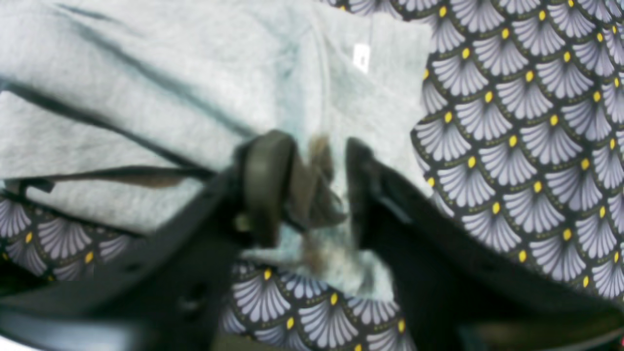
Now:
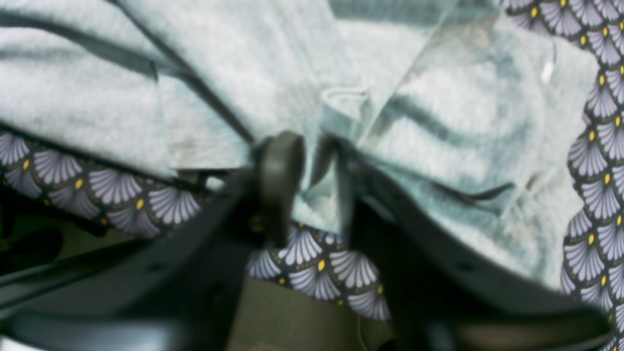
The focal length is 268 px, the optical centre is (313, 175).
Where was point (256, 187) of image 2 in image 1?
on the gripper
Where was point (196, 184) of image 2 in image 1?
[18, 194]
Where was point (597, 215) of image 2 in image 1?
[462, 202]
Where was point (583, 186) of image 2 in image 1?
[443, 171]
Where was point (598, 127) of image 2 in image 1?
[458, 107]
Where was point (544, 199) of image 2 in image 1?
hidden
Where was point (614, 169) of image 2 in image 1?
[478, 151]
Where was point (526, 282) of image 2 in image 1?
on the gripper
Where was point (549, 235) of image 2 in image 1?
hidden
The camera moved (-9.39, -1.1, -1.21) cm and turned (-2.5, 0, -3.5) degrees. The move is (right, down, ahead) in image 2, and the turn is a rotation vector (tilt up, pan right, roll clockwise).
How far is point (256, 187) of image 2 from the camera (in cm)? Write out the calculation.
Match in image 1: it moves with the camera, so can't triangulate
Estimated depth ≈ 8.8 cm
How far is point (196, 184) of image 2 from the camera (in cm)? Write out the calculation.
Match in image 1: (18, 194)
Lens distortion: small
Corrected for the turn = (18, 194) rotated by (2.5, 0, 3.5) degrees = (18, 164)
Shift in x = 18 - 196 = -178 px
Pixels from centre = 18 - 313 = -295 px
Depth = (focal length * move right - pixels from centre * move ahead) / shift = (268 * (-9.39) - (-295) * (-1.21)) / (-178) = (-2516.52 - 356.95) / (-178) = -2873.47 / (-178) = 16.1 cm
